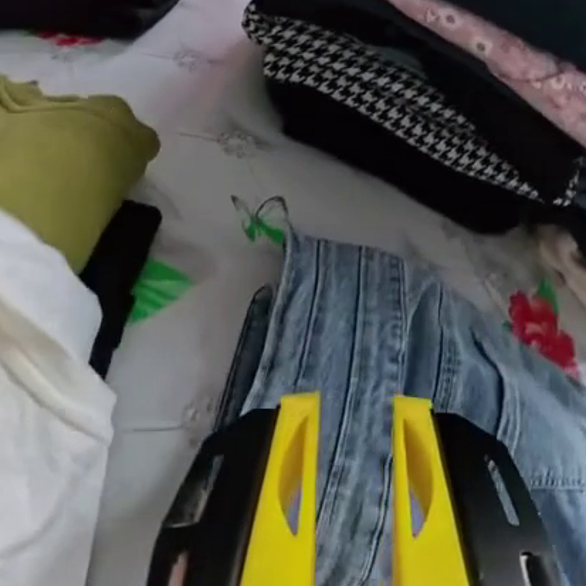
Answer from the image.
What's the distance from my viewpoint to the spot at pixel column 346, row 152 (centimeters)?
52cm
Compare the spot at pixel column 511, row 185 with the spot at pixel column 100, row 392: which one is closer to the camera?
The spot at pixel column 100, row 392
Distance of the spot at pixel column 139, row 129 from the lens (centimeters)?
35cm
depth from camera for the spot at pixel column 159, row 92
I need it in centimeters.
48cm
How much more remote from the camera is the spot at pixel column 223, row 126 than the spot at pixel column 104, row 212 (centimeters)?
18cm
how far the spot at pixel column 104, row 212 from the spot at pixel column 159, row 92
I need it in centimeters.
26cm
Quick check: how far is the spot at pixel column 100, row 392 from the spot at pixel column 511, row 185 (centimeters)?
48cm
